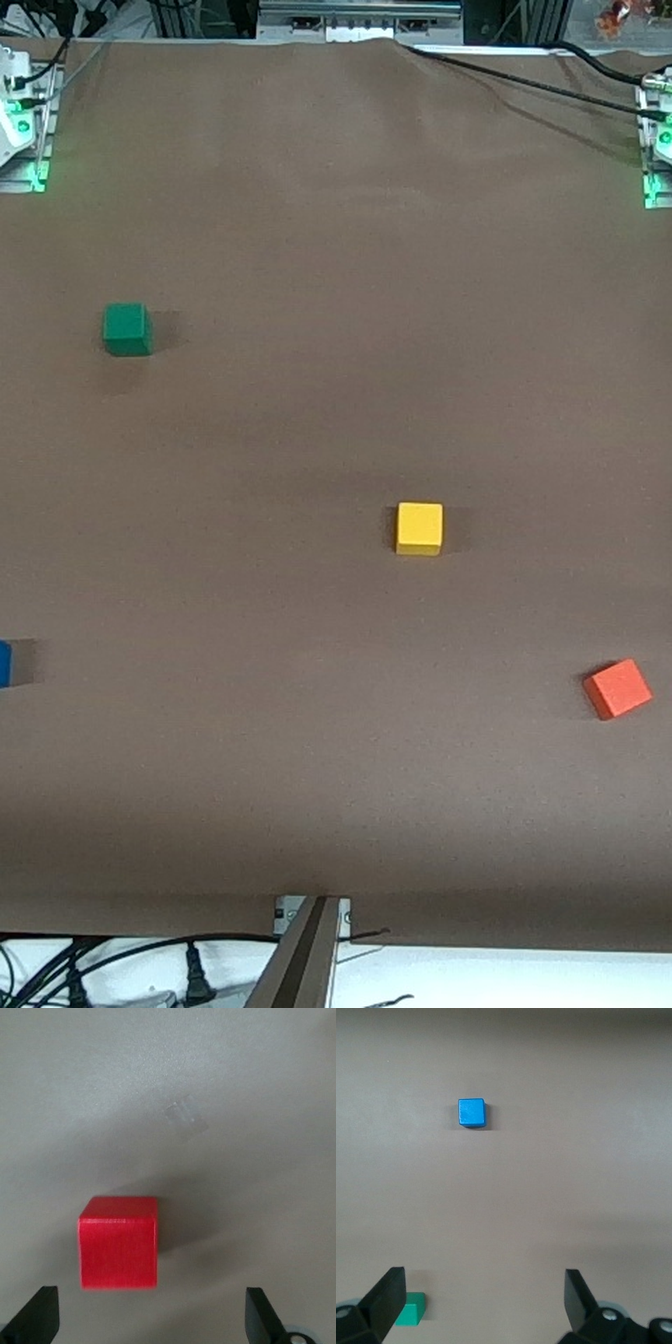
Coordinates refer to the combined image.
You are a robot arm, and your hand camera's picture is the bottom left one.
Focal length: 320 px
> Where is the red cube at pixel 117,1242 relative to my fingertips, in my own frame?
2.5 centimeters to the left, 1.7 centimeters up, 3.7 centimeters forward.
